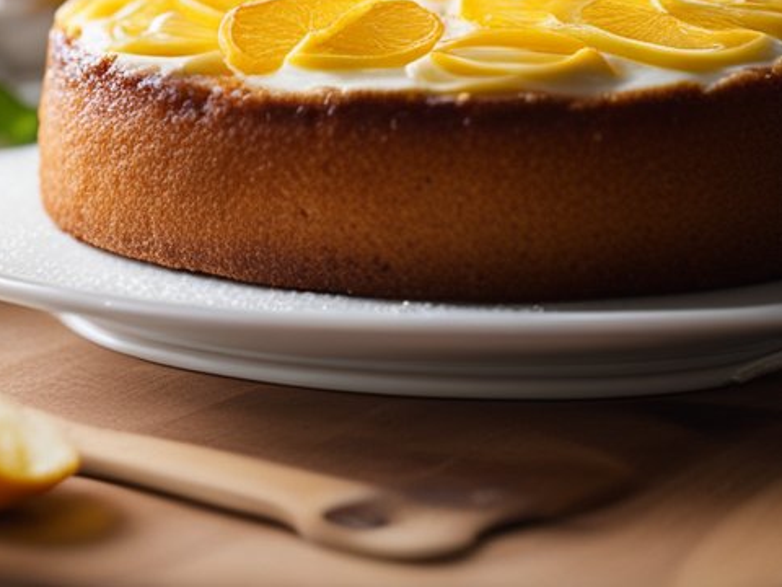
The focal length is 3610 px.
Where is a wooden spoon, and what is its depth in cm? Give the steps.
Location: (349, 498)
Edge pixels: (83, 470), (623, 491)
Span in the image = sqrt((623 - 83)^2 + (491 - 470)^2) = 540 px
Real span: about 12.0 cm
Distance = focal length * real span / span in the image = 3610 * 12.0 / 540 = 80.2 cm
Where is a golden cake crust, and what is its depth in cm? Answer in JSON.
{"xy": [473, 180], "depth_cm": 86.4}
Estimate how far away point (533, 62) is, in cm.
87.4
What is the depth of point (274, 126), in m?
0.879
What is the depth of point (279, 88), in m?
0.883
